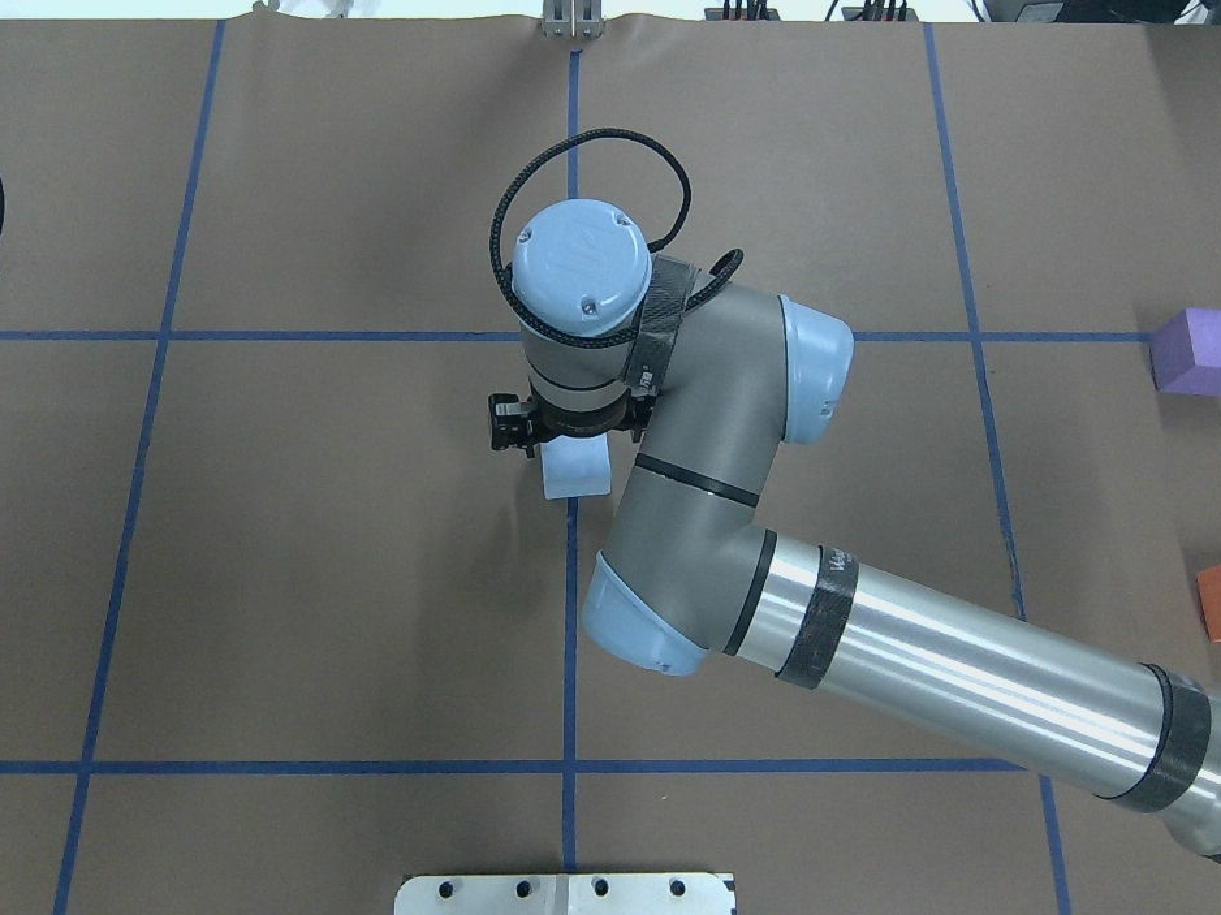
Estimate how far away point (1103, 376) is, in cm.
89.2
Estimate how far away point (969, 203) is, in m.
0.96
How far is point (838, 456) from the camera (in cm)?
85.7
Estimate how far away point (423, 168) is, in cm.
97.2
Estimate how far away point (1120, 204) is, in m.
0.97
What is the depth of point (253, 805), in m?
0.74
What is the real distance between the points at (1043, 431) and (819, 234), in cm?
29.2
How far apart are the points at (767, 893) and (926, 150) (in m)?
0.76
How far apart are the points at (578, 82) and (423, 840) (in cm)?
78.5
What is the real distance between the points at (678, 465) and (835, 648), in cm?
12.7
